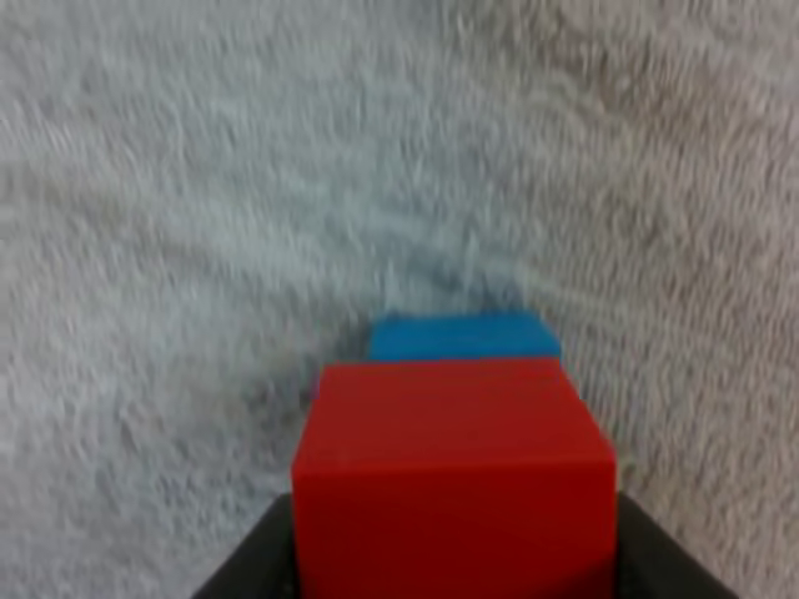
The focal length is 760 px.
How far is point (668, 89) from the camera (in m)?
0.18
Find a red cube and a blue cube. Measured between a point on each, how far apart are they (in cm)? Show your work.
Red cube: pixel (456, 468), depth ≈ 9.0 cm
Blue cube: pixel (462, 338), depth ≈ 16.7 cm
Difference in the image plane ≈ 1.4 cm
Depth difference = 16.7 - 9.0 = 7.7 cm
Straight-line distance = √(difference in the image plane² + depth difference²) = √(1.4² + 7.7²) = 7.8 cm
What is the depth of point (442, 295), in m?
0.19
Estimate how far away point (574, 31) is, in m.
0.17
